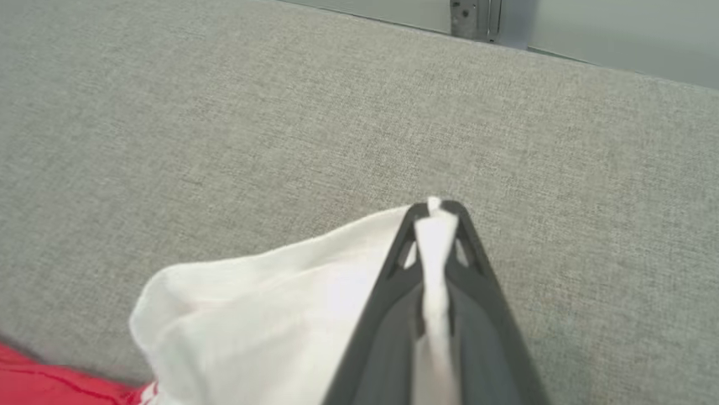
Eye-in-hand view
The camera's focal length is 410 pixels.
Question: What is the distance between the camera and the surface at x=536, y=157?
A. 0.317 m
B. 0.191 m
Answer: B. 0.191 m

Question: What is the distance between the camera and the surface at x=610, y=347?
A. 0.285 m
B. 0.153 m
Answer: B. 0.153 m

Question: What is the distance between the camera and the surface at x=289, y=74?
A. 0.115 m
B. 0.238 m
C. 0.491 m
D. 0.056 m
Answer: B. 0.238 m

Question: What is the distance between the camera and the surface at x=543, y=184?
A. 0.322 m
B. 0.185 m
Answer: B. 0.185 m

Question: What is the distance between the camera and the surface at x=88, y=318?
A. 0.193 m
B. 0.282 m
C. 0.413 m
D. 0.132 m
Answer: A. 0.193 m

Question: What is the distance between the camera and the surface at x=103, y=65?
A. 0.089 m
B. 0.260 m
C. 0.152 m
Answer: B. 0.260 m

